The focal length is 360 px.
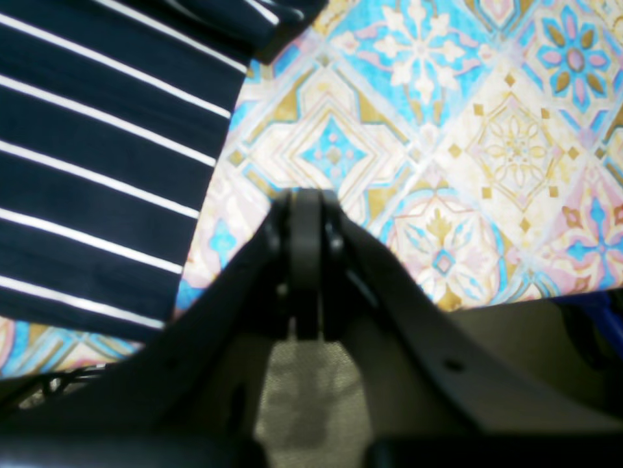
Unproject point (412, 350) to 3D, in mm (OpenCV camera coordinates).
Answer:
(17, 20, 61)

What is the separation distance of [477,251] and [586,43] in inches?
7.42

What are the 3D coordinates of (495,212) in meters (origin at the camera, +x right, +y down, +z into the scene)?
(0.115, -0.014, 0.222)

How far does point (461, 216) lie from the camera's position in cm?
21.5

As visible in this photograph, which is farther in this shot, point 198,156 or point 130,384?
point 198,156

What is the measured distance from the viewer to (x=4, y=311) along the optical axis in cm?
14.8

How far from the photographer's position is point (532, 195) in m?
0.23

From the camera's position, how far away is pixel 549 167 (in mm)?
237

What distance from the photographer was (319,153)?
195 millimetres

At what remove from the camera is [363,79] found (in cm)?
20.6

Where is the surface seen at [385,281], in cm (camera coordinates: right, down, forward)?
(1.6, 1.0, 7.9)

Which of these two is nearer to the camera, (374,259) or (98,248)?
(374,259)

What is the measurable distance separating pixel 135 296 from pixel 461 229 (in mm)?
181

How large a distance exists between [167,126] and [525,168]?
0.716 feet

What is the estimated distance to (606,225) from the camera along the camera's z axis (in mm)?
242

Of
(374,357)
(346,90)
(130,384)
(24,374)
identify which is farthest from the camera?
(346,90)

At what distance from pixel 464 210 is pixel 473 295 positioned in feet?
0.17

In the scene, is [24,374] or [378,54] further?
[378,54]

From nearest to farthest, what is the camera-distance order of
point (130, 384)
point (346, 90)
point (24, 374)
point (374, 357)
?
point (130, 384), point (374, 357), point (24, 374), point (346, 90)

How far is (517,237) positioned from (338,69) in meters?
0.15

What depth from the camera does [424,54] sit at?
0.22m

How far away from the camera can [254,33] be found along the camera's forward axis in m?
0.17

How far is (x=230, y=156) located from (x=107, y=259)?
75 millimetres
